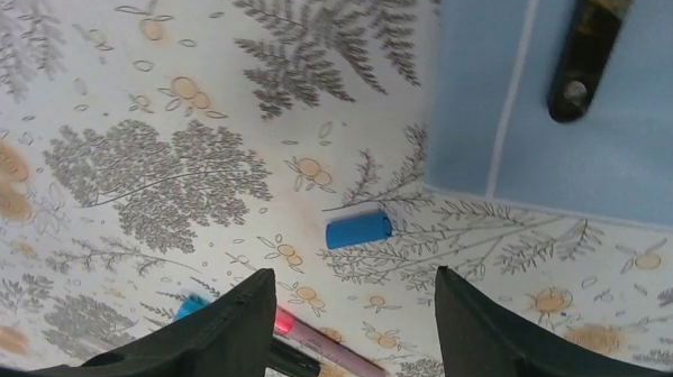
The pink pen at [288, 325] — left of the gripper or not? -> Yes
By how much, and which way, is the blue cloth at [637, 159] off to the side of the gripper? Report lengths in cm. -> Right 9.5cm
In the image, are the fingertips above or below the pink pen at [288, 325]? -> Above
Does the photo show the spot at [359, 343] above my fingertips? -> No
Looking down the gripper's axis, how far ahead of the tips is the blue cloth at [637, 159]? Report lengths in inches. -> 1.2in
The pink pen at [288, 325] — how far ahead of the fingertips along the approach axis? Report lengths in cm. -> 4.7cm
